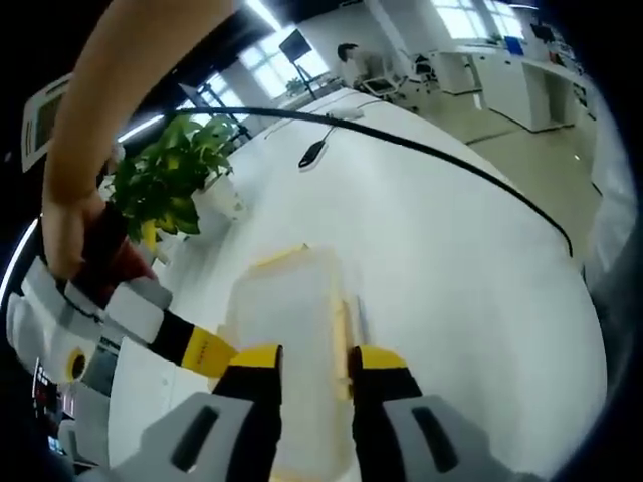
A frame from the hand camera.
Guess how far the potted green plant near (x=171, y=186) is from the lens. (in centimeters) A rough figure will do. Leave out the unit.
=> 33
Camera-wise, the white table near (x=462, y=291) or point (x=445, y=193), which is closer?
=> white table near (x=462, y=291)
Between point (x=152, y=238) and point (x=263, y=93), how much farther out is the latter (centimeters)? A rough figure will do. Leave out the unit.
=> 329
